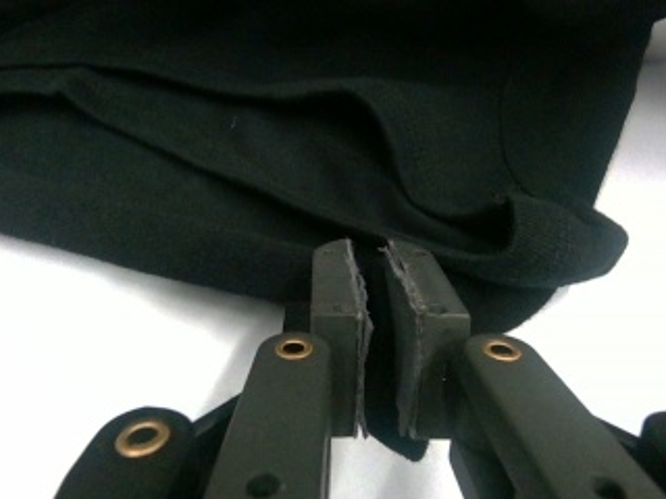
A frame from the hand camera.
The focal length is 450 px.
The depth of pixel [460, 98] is 16.4 centimeters.
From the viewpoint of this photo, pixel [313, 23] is 18.4 centimeters away.
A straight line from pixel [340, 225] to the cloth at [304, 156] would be 3.5 centimeters long.
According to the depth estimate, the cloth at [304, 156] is 15.1 centimeters from the camera.
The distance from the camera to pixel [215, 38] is 18.0 centimeters.
